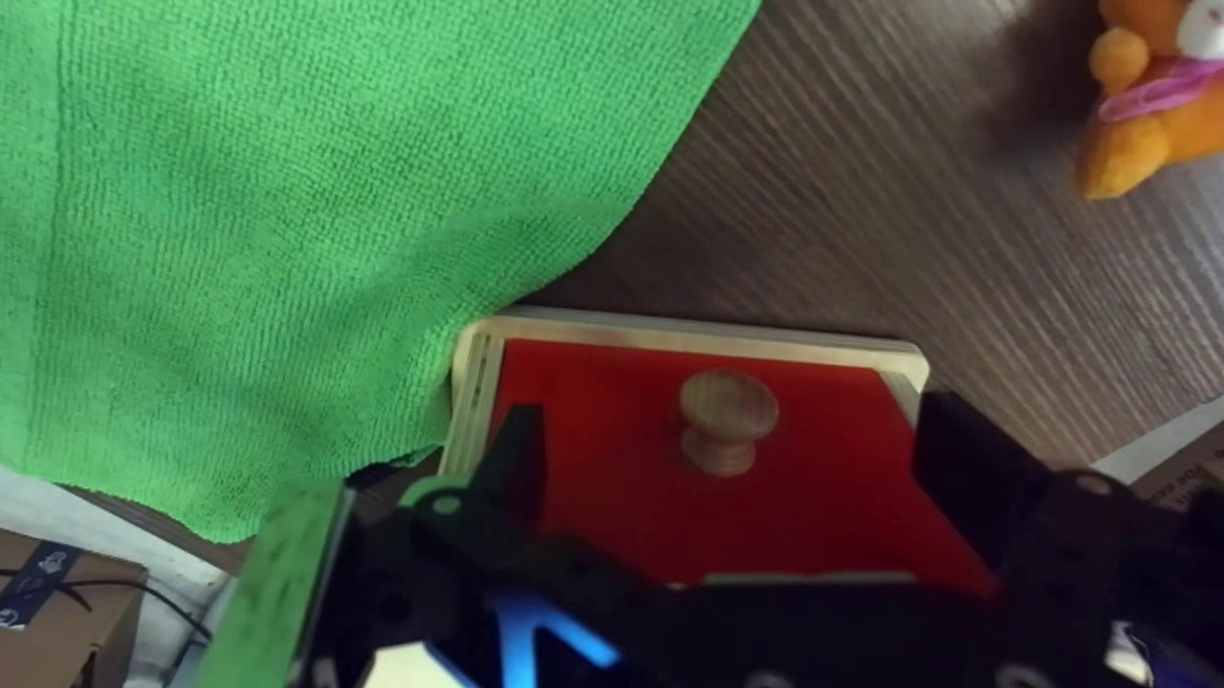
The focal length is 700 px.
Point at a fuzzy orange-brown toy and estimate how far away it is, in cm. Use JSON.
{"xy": [1158, 53], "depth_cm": 15.7}
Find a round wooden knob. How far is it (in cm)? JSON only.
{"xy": [729, 404], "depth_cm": 17.2}
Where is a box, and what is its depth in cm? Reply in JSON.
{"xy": [65, 641], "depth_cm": 125.0}
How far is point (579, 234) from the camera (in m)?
0.205
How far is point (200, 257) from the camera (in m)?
0.209
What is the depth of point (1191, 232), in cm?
20.6
